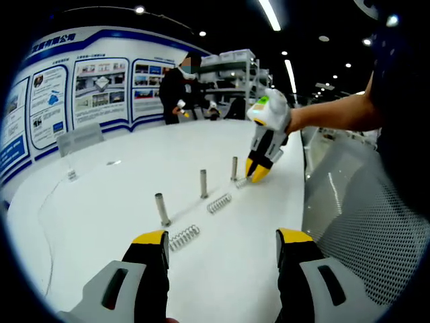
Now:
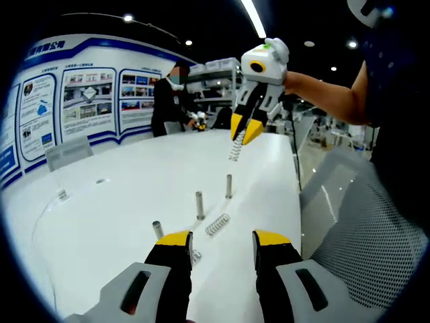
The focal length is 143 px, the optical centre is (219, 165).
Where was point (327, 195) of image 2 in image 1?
[332, 180]
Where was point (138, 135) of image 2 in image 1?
[150, 123]
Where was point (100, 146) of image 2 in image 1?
[112, 133]
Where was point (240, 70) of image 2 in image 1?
[254, 62]
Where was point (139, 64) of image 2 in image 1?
[152, 54]
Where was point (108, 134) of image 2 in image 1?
[120, 122]
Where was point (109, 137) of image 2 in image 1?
[121, 125]
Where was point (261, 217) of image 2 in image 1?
[264, 199]
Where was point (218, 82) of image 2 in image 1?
[232, 73]
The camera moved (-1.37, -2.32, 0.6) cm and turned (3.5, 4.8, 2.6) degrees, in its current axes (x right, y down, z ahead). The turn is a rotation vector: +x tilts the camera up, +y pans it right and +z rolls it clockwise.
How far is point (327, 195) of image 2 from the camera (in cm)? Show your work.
Same point in image 1: (332, 180)
Lens distortion: too large to triangulate
Estimated depth ≈ 24.1 cm
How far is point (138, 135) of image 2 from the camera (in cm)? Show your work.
Same point in image 1: (150, 123)
Lens distortion: too large to triangulate
Estimated depth ≈ 223.5 cm
